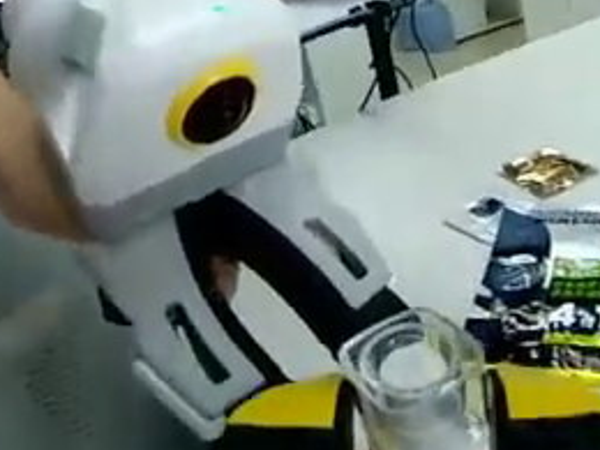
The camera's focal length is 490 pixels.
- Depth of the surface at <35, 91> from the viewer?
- 12.0 cm
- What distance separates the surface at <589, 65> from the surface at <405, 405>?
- 61.8 cm
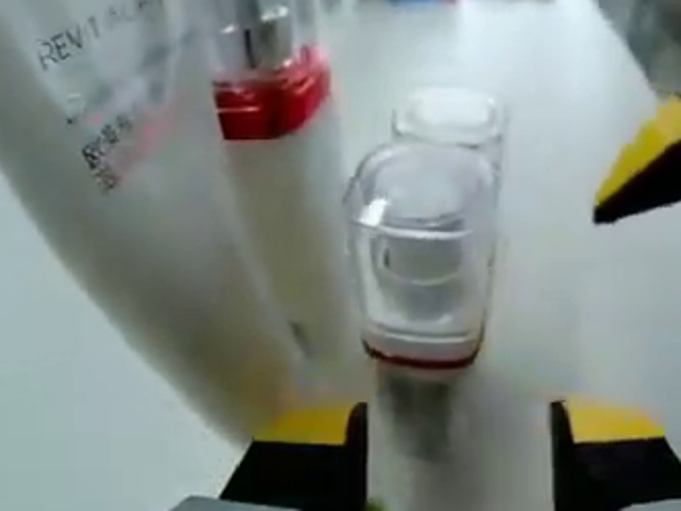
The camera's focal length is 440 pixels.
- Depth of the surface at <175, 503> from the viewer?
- 15.3 cm
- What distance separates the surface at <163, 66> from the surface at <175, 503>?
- 16.3 cm
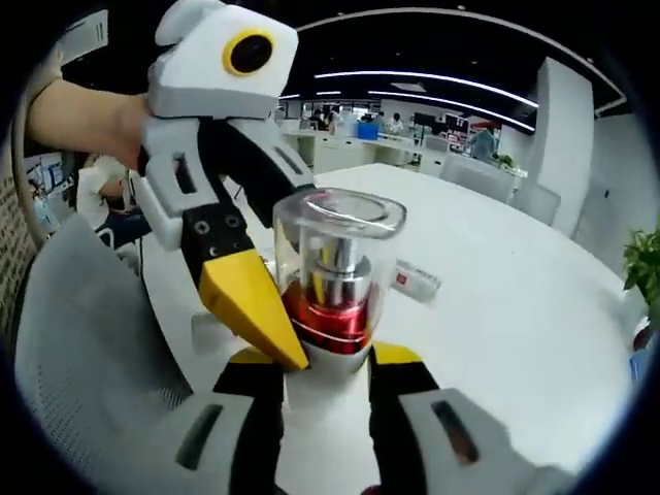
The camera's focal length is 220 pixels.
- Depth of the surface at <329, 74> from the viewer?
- 399.5 cm
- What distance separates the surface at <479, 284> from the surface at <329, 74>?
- 559.8 cm
